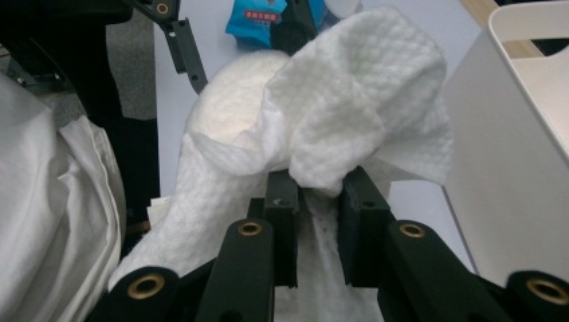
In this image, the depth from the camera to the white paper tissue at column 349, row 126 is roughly 9 cm.
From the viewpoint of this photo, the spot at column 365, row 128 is 9 cm away.
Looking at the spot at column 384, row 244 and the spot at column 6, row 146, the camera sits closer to the spot at column 384, row 244.
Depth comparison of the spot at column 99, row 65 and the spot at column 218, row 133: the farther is the spot at column 99, row 65.
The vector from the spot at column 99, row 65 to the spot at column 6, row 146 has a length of 22 cm.
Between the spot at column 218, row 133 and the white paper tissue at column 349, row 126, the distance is 5 cm.
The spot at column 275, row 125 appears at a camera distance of 9 cm.
